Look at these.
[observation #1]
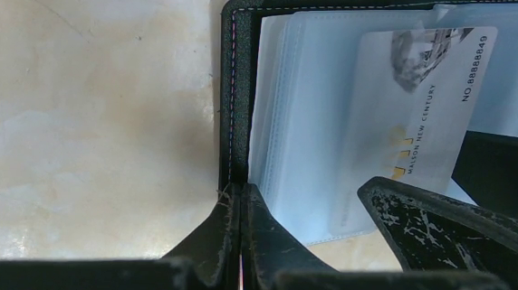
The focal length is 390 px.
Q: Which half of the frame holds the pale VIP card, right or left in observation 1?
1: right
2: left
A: 1: right
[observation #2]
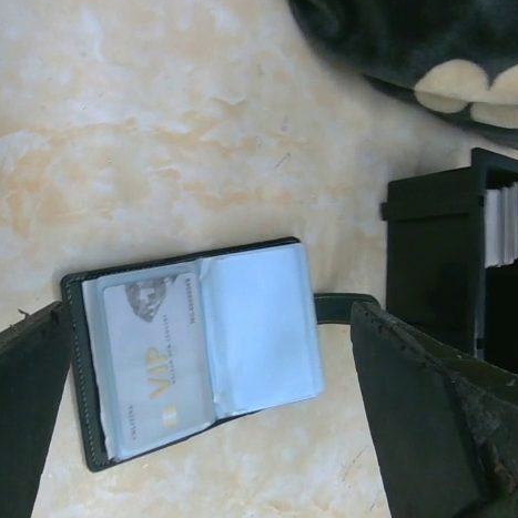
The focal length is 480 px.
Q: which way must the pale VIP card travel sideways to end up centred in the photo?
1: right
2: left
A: 1: right
